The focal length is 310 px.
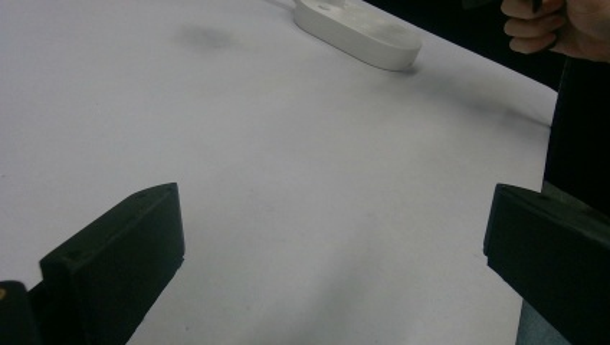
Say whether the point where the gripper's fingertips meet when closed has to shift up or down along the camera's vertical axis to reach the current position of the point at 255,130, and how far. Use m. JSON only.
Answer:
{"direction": "up", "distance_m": 0.040}

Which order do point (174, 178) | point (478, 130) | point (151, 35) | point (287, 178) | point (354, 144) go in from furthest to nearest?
point (478, 130) → point (151, 35) → point (354, 144) → point (287, 178) → point (174, 178)

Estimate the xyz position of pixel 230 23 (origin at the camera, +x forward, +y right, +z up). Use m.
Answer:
(0.367, -0.088, 0.176)

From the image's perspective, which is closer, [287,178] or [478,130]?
[287,178]

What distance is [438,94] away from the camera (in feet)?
1.229

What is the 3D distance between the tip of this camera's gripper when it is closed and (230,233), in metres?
0.082

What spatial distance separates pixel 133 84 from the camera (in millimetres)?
244

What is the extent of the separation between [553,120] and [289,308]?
44.9cm

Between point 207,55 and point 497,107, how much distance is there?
13.79 inches

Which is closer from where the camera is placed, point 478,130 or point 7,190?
point 7,190

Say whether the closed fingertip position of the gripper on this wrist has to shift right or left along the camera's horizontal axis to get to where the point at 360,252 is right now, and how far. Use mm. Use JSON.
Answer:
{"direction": "right", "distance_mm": 23}

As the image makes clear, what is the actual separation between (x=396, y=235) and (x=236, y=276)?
0.343 feet

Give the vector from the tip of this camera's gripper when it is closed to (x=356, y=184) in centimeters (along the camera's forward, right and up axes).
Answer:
(11.3, 2.7, -0.1)

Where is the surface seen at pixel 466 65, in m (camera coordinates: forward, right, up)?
(0.474, 0.247, 0.164)

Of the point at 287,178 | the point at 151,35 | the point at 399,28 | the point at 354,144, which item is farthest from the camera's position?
the point at 399,28

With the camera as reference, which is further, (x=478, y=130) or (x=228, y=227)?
(x=478, y=130)

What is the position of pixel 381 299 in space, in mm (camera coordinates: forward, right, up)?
(166, 41, -68)

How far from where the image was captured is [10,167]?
6.58 inches

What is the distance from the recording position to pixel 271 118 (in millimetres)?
256

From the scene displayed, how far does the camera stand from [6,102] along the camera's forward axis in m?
0.199

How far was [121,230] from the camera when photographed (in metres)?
0.065

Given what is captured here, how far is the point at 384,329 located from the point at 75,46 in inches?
12.40

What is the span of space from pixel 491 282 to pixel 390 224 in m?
0.070

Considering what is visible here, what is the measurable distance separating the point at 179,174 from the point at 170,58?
0.483ft

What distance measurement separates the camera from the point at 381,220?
207 mm

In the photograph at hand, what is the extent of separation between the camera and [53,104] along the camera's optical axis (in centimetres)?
20.8

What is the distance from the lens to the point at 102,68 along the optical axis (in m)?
0.249
